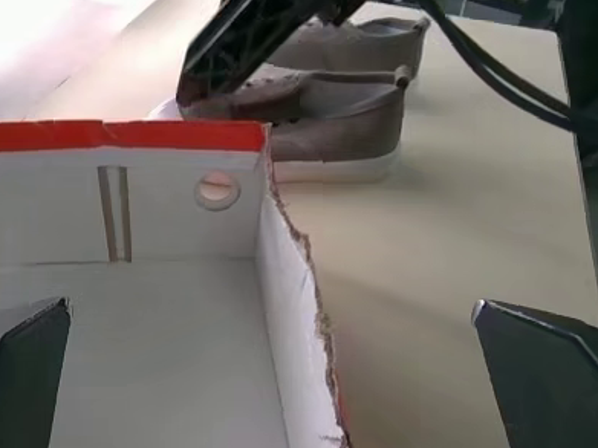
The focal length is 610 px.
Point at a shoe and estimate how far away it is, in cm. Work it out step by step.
Location: (335, 121)
Endpoints: (294, 74), (299, 181)
Apparent size = √((299 − 294)² + (181 − 74)²) = 107 px
Real size ≈ 7.1 cm
Depth = focal length × real size ÷ apparent size = 610 × 7.1 ÷ 107 = 40.5 cm
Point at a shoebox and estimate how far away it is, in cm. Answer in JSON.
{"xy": [110, 213], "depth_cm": 29.7}
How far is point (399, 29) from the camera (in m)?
0.446
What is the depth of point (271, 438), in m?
0.246
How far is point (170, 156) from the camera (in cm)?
27.9
